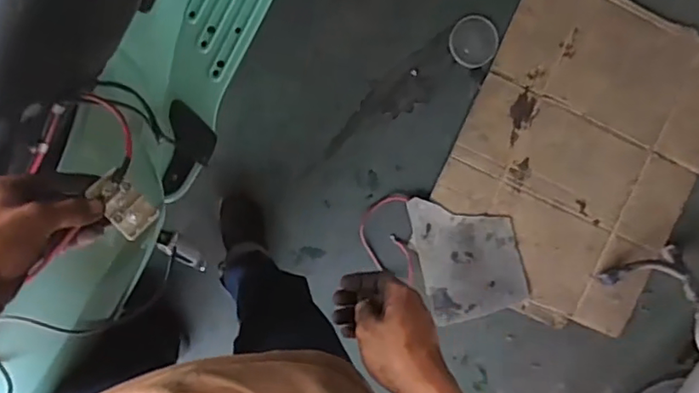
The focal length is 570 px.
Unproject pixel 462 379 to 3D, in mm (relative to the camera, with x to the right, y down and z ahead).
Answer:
(276, 456, 1465)

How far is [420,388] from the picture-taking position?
442 millimetres

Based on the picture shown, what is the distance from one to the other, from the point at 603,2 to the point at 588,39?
0.357ft

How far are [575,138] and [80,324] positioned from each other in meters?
1.251

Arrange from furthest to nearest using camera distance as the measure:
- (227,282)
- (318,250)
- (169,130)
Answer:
1. (318,250)
2. (227,282)
3. (169,130)

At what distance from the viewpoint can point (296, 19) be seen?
4.140ft

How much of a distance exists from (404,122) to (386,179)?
0.141m

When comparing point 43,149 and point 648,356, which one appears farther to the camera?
point 648,356

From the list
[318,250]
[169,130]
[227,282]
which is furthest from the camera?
[318,250]

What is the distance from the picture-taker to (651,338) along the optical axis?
1535 millimetres

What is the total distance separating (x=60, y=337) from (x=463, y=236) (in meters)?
1.030

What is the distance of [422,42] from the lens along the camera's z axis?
53.72 inches

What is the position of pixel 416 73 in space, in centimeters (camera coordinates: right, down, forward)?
(15.4, -28.9, 136.9)

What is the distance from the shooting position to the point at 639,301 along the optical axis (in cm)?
154.3

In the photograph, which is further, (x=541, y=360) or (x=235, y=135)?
(x=541, y=360)

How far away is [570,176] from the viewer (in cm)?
148.2

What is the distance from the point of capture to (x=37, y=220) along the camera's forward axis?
16.13 inches

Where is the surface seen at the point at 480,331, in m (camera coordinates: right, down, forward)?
(0.321, 0.336, 1.472)

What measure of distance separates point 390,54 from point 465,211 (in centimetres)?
41.6

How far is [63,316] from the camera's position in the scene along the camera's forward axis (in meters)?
0.570

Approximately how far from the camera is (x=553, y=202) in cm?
147.5

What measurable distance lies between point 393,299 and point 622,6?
1.296 meters

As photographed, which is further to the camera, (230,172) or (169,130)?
(230,172)
